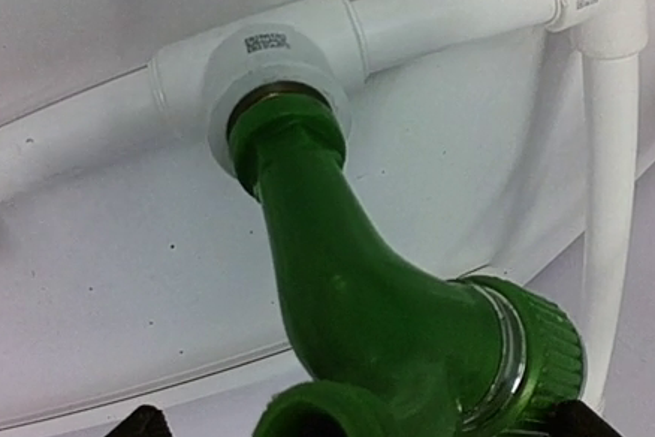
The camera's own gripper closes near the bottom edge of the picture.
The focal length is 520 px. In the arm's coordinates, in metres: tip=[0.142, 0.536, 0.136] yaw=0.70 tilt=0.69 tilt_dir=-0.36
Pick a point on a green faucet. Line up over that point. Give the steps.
Green faucet: pixel (429, 367)
Going straight down, the gripper lands at: (225, 34)
Offset right in the picture ≈ 0.010 m
Offset up in the picture ≈ 0.029 m (measured in the arm's xy plane; from this camera angle, the point appears below the landing spot)
Picture right, in the arm's axes = (cos(yaw), sin(yaw)) = (cos(0.70), sin(0.70)) = (0.765, 0.644)
Picture up, in the arm's axes = (-sin(yaw), cos(yaw)) = (-0.644, 0.765)
Move = offset right × picture right + offset up × picture up = 0.010 × (0.765, 0.644) + 0.029 × (-0.644, 0.765) = (-0.011, 0.029) m
New position = tip + move = (0.142, 0.536) + (-0.011, 0.029) = (0.131, 0.565) m
Distance to move = √((-0.011)² + 0.029²) = 0.031 m
Already lined up (within 0.02 m)? 0.031 ≥ 0.02, so no
